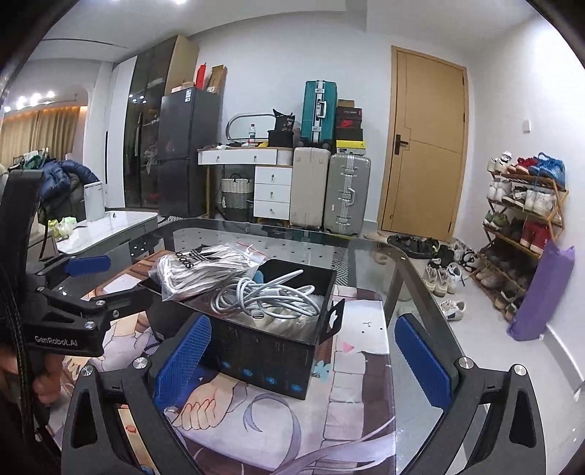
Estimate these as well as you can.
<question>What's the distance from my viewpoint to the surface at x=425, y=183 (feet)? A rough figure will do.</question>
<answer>approx. 7 ft</answer>
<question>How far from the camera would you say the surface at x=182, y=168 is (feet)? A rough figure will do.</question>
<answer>approx. 6 ft</answer>
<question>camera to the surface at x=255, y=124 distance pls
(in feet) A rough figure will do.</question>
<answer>approx. 7 ft</answer>
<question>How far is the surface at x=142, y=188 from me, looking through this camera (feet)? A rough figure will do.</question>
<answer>approx. 7 ft</answer>
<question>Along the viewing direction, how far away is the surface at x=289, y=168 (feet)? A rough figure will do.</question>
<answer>approx. 6 ft</answer>
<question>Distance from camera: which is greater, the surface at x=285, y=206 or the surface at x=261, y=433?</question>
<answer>the surface at x=285, y=206</answer>
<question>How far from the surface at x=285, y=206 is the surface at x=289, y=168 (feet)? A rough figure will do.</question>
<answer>approx. 1 ft</answer>
